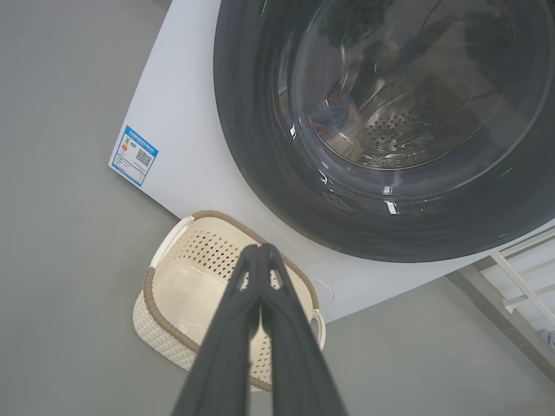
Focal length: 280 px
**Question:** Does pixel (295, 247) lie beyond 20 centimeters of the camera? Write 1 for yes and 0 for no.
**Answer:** 1

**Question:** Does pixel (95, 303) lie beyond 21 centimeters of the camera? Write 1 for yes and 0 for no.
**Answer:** 1

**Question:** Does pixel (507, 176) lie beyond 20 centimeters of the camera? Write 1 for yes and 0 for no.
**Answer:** 1

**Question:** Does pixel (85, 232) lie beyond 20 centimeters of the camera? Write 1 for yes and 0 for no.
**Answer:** 1

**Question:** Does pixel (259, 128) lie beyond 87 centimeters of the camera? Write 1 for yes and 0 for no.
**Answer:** 0

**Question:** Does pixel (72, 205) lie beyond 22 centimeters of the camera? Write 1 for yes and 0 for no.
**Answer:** 1

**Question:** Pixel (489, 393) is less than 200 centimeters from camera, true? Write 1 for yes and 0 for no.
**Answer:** 1

